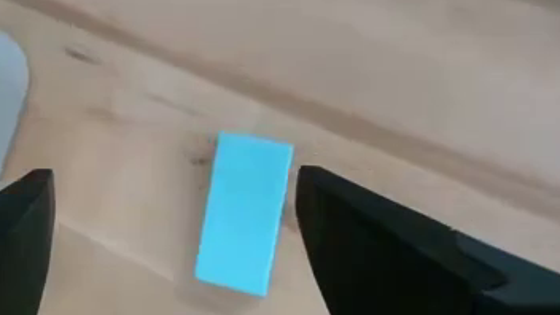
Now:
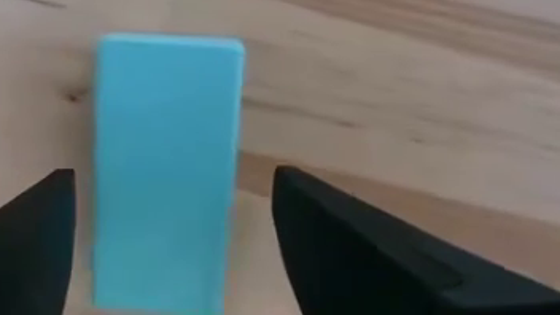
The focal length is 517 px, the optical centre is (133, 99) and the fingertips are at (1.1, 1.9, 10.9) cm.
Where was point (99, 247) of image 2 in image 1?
[202, 246]
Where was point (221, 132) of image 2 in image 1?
[277, 192]
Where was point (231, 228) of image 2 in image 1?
[276, 246]
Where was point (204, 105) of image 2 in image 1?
[269, 177]
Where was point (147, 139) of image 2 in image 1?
[237, 188]
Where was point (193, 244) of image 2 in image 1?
[254, 248]
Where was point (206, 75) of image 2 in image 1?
[272, 161]
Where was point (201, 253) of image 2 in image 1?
[258, 254]
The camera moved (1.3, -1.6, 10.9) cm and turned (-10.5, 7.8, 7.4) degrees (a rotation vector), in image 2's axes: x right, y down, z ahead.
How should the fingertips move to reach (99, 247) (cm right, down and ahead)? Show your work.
Match in image 1: (202, 246)
Lens distortion: small
With the camera's turn undone = (202, 246) rotated by (10.5, -7.8, -7.4) degrees = (142, 142)
Disparity in y = 142 − 247 = -105 px
Pixels from centre = 142 − 99 = 43 px
Depth = (focal length × move down − pixels from centre × move ahead) / disparity = (517 × (-1.6) − 43 × 10.9) / (-105) = (-827.2 − 468.7) / (-105) = -1295.9 / (-105) = 12.3 cm
Right of the camera = (x − centre x) × depth / focal length = (99 − 133) × 12.3 / 517 = -0.8 cm
Down from the camera = (y − centre y) × depth / focal length = (247 − 99) × 12.3 / 517 = 3.5 cm
Offset = (right, down, depth) − fingertips = (-0.8, 3.5, 12.3) − (1.1, 1.9, 10.9) = (-1.9, 1.6, 1.4) cm
If I closed now, would that point be between the fingertips? no
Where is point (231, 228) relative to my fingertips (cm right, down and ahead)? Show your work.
Match in image 1: (276, 246)
Lens distortion: small
With the camera's turn undone = (276, 246) rotated by (10.5, -7.8, -7.4) degrees = (210, 131)
Disparity in y = 131 − 228 = -97 px
Pixels from centre = 131 − 99 = 32 px
Depth = (focal length × move down − pixels from centre × move ahead) / disparity = (517 × (-1.6) − 32 × 10.9) / (-97) = (-827.2 − 348.8) / (-97) = -1176 / (-97) = 12.1 cm
Right of the camera = (x − centre x) × depth / focal length = (231 − 133) × 12.1 / 517 = 2.3 cm
Down from the camera = (y − centre y) × depth / focal length = (228 − 99) × 12.1 / 517 = 3.0 cm
Offset = (right, down, depth) − fingertips = (2.3, 3.0, 12.1) − (1.1, 1.9, 10.9) = (1.2, 1.1, 1.2) cm
If I closed now, would that point be between the fingertips? maybe
